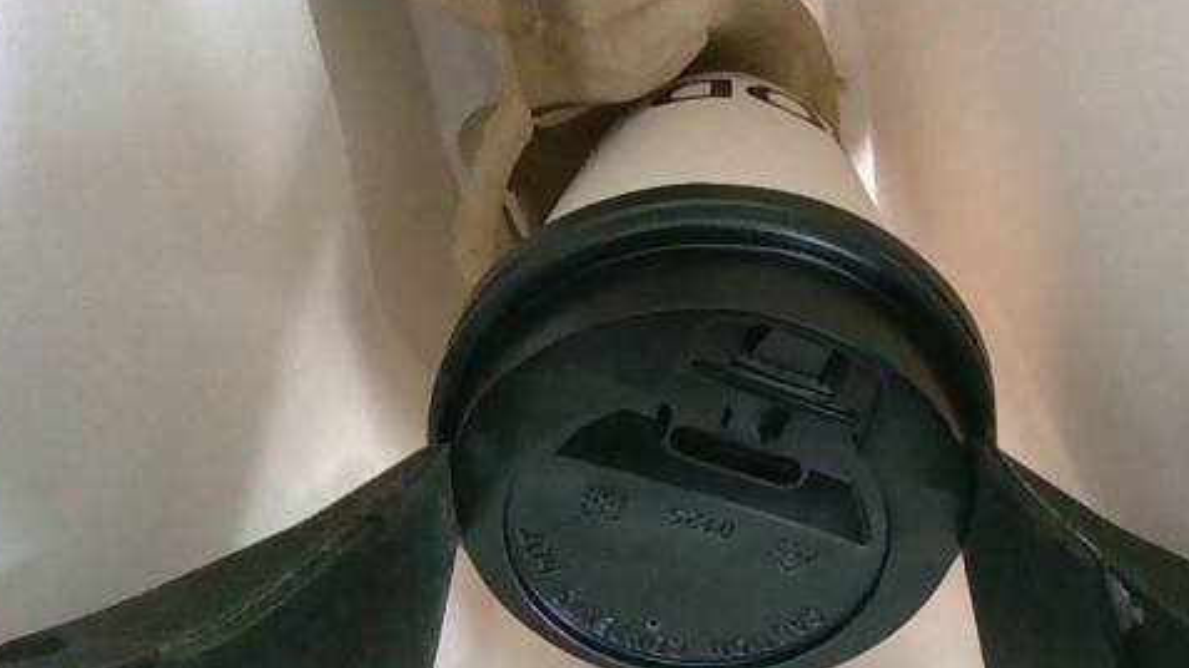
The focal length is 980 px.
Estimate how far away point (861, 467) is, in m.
0.134
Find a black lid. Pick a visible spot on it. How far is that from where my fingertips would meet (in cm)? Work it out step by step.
Where the fingertips would meet: at (712, 466), depth ~ 14.9 cm
Black lid: at (711, 397), depth ~ 12.9 cm
Forward = object depth - fingertip depth = 12.9 - 14.9 = -2.0 cm
Right of the fingertips ~ 0.0 cm
Down from the fingertips ~ -1.2 cm
Total distance = sqrt(forward**2 + right**2 + down**2) = sqrt((-2.0)**2 + 0.0**2 + (-1.2)**2) = 2.3 cm
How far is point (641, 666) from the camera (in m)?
0.155
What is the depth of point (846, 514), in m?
0.141
